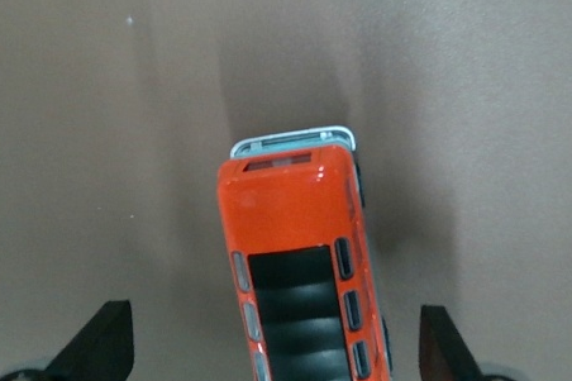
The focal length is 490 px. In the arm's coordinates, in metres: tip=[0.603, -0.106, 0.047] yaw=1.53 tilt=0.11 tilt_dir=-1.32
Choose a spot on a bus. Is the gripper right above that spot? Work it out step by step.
Bus: pixel (304, 277)
Where the gripper would land: (280, 317)
Offset right in the image ≈ 0.008 m
Offset up in the image ≈ 0.016 m
Image right, in the arm's axes = (cos(yaw), sin(yaw)) = (cos(1.53), sin(1.53)) = (0.041, 0.999)
Image up, in the arm's axes = (-sin(yaw), cos(yaw)) = (-0.999, 0.041)
Move = offset right · image right + offset up · image up = 0.008 · (0.041, 0.999) + 0.016 · (-0.999, 0.041) = (-0.016, 0.009) m
New position = tip + move = (0.603, -0.106) + (-0.016, 0.009) = (0.587, -0.097) m
Length of the move = √((-0.016)² + 0.009²) = 0.018 m
Lined up (within 0.02 m)? 0.018 < 0.02, so yes
